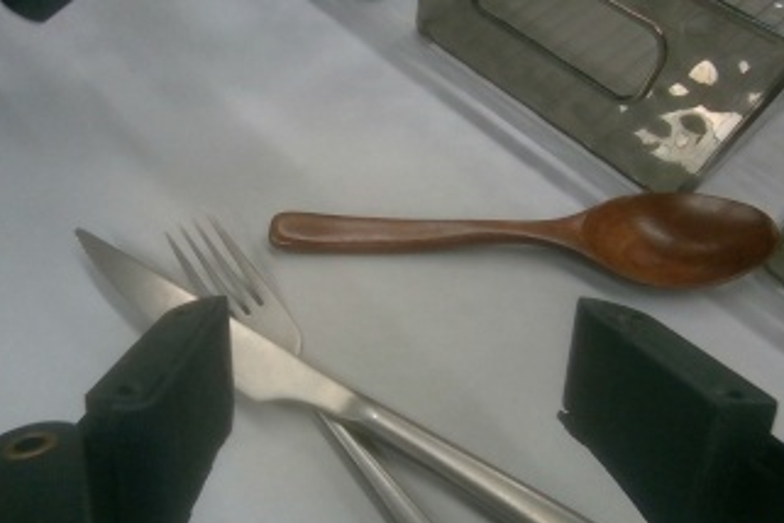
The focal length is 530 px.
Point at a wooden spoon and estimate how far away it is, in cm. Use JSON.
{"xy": [677, 240], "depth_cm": 18.7}
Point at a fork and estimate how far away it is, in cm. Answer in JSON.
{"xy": [255, 306], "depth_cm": 19.9}
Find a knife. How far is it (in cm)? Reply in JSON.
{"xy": [274, 377], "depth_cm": 17.6}
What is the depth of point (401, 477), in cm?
16.9
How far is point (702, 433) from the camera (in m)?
0.07
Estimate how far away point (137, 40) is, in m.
0.27
